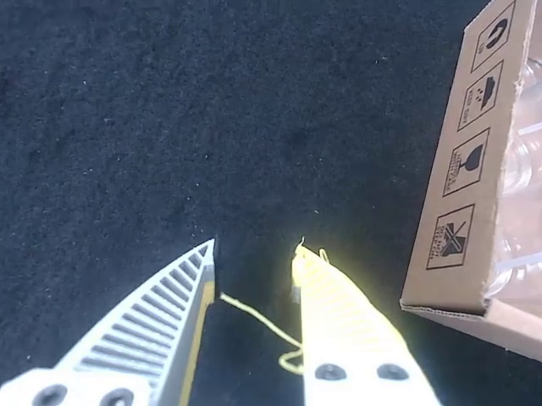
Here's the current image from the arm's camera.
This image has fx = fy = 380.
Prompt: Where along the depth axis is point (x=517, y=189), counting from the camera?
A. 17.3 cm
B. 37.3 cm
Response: A

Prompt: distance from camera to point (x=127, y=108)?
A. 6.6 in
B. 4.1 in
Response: A

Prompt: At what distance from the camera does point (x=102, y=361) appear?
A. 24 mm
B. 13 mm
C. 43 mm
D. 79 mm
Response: D

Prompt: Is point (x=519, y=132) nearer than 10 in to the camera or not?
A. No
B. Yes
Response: B

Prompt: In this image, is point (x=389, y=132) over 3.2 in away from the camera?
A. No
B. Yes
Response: B

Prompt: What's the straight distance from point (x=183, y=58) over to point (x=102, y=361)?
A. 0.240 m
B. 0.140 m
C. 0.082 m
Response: B

